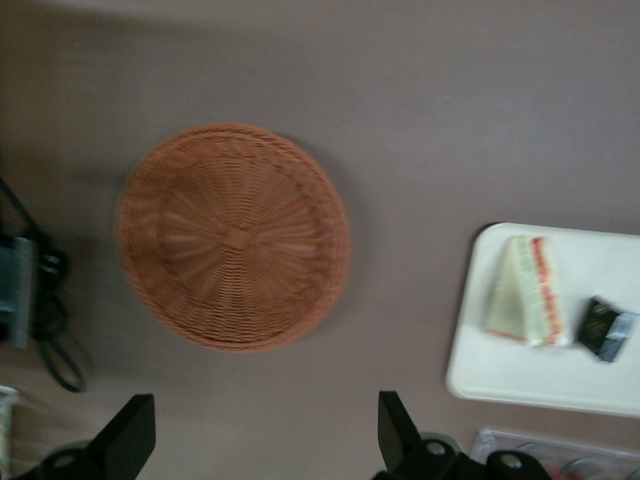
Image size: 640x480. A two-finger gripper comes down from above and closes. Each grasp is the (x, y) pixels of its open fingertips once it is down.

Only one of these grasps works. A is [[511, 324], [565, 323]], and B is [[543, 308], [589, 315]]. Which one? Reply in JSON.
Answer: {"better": "A", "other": "finger_hits_object"}

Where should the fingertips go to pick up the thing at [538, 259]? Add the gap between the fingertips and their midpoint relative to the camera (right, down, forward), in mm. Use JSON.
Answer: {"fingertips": [[509, 307], [575, 315]], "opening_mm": 86, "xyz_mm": [286, 86, 502]}

